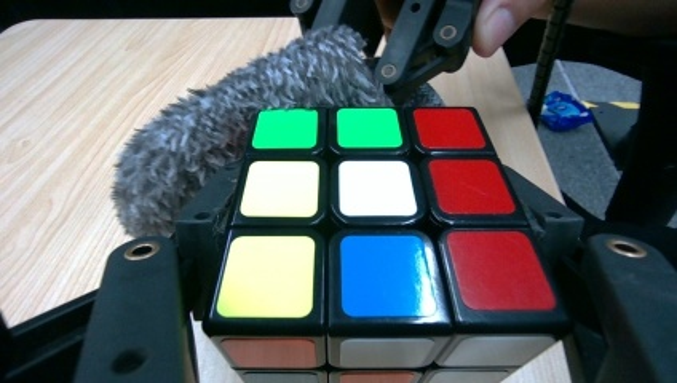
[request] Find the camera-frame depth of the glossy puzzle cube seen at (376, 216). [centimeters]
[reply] The glossy puzzle cube seen at (376, 216) sits about 6.8 centimeters away.
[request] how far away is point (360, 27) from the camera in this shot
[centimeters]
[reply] 15.1 centimeters, roughly.
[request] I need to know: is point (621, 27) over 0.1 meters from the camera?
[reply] yes
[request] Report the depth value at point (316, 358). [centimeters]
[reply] Roughly 6.4 centimeters.
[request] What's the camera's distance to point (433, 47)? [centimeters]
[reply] I'd say 11.7 centimeters.
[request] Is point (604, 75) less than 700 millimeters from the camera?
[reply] no
